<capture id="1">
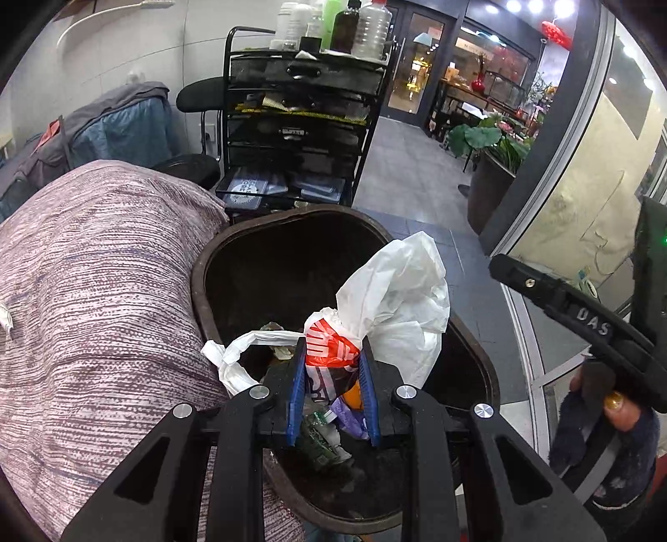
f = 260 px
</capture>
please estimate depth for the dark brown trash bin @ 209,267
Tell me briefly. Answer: That's 21.3 centimeters.
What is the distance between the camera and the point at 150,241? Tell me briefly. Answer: The point at 150,241 sits about 16.1 centimeters away.
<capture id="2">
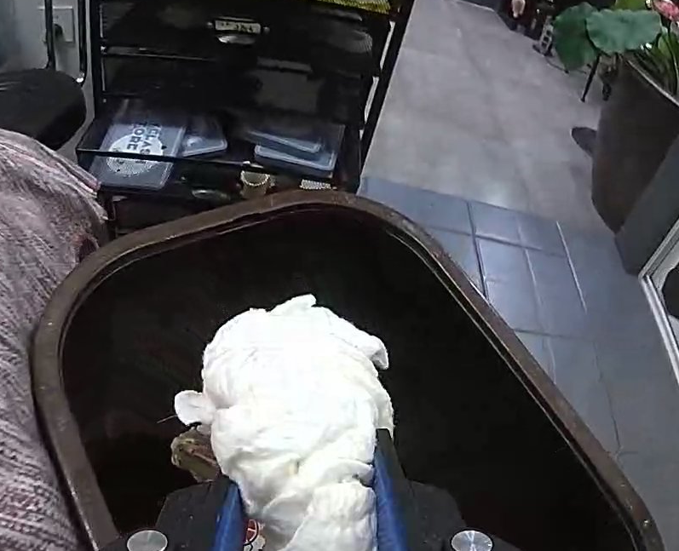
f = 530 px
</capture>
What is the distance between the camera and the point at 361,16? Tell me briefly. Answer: It's 51.6 centimeters away.
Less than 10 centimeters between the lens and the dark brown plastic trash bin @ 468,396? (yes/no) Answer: No
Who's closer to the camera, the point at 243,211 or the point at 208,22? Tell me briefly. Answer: It's the point at 243,211.
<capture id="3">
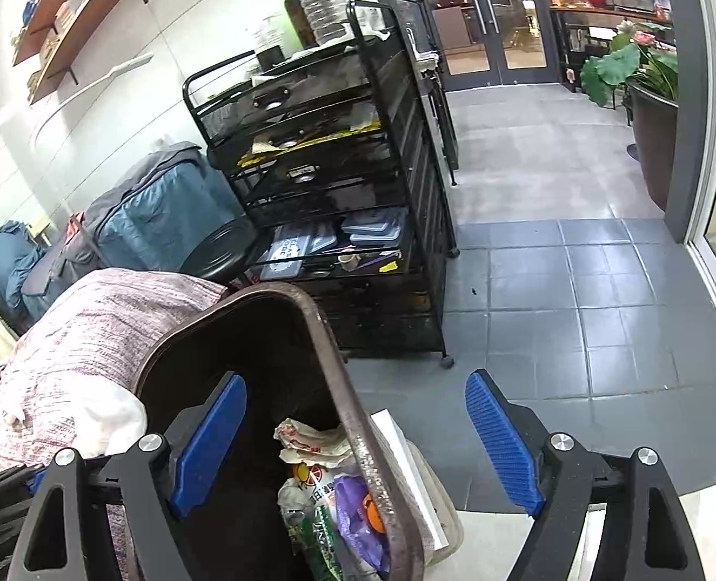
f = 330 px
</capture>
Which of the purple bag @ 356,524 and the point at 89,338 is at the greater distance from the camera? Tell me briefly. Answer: The purple bag @ 356,524 is the more distant one.
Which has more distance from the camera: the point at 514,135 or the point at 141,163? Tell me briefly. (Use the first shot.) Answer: That's the point at 514,135.
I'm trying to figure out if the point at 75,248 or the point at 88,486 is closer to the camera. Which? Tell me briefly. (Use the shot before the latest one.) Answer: The closer one is the point at 88,486.
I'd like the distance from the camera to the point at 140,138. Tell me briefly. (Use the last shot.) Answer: Its depth is about 114.7 centimeters.
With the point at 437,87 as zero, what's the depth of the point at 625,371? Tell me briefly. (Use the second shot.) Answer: Looks like -103.4 centimeters.
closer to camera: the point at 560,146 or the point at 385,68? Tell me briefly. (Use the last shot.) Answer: The point at 385,68.
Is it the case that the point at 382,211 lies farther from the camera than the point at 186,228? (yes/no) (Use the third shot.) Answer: No
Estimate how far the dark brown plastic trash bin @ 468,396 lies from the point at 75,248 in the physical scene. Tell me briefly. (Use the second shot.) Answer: That's roughly 24.5 centimeters.
